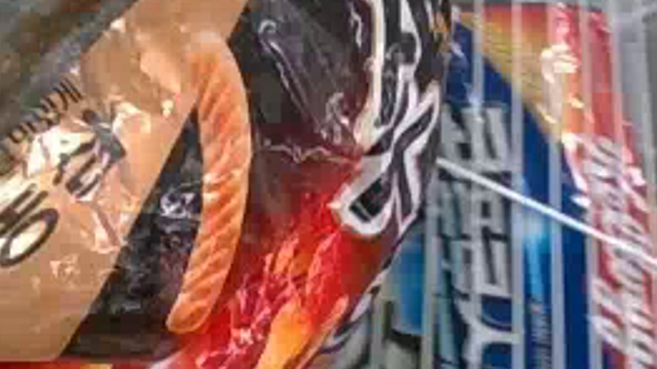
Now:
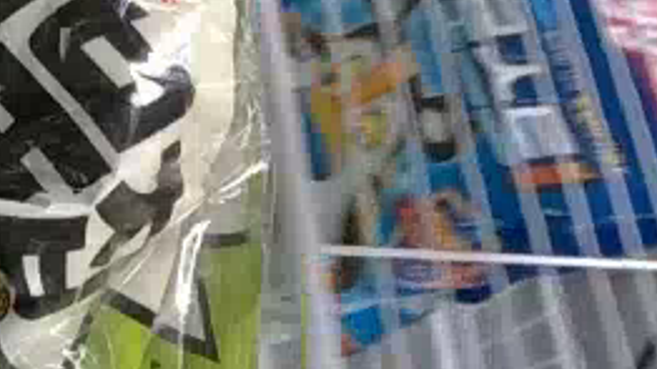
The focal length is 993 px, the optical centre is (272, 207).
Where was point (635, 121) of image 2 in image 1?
out of view
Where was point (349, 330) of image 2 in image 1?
out of view
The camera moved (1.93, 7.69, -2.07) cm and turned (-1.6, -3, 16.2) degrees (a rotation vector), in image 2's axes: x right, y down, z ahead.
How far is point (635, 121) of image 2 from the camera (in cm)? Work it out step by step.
Match in image 1: out of view, so can't triangulate
Depth: about 45.4 cm
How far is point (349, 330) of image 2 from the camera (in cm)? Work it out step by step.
Match in image 1: out of view, so can't triangulate
Depth: about 55.9 cm
